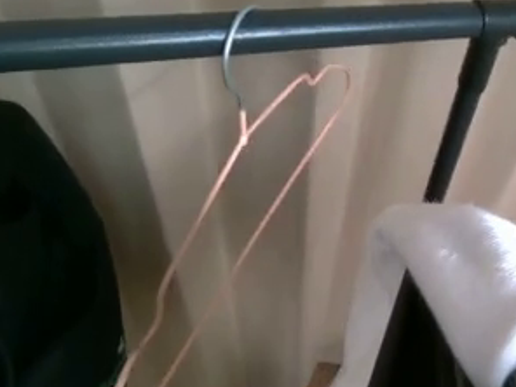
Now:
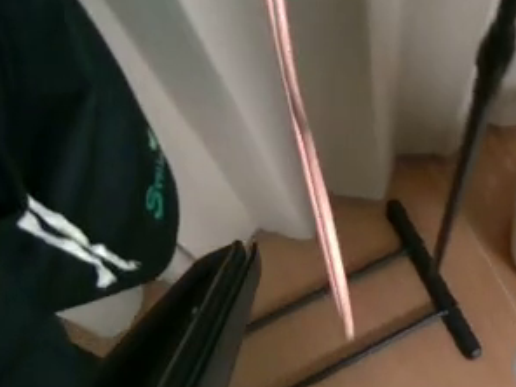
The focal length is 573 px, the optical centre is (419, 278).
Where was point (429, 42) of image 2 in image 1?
[354, 279]
